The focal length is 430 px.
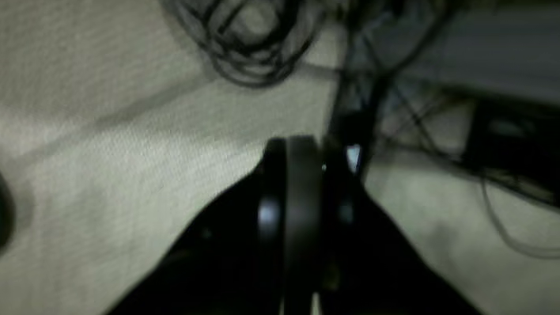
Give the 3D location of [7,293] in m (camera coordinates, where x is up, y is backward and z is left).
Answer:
(-0.102, -0.326, 0.204)

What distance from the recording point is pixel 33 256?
0.318 metres

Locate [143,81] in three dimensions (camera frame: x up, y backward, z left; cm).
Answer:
(4.8, -29.0, 8.8)

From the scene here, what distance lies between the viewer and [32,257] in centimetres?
31.8

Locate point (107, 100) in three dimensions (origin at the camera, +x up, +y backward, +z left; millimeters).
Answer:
(37, -291, 112)

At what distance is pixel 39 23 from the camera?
0.905 ft

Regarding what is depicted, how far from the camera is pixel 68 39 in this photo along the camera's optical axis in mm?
279

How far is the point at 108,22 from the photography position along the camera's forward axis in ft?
0.914

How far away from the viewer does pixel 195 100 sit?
295 mm

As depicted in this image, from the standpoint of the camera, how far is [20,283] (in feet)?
1.063

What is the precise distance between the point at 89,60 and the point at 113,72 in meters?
0.015

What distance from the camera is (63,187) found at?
305 mm

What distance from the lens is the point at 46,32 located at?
0.277 m
